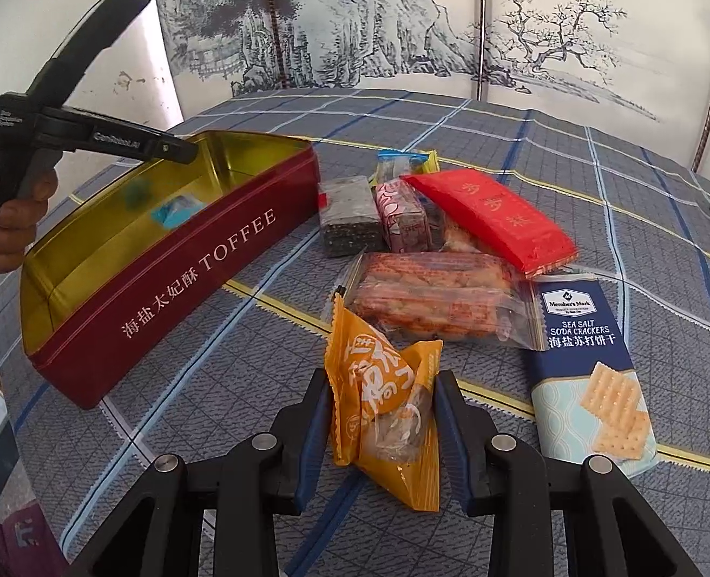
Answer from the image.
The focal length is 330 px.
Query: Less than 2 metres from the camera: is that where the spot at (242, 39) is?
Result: yes
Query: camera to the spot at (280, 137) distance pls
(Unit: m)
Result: 0.243 metres or so.
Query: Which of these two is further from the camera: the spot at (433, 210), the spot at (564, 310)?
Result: The spot at (433, 210), it's more distant.
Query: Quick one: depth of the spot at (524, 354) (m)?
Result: Depth: 0.144 metres.
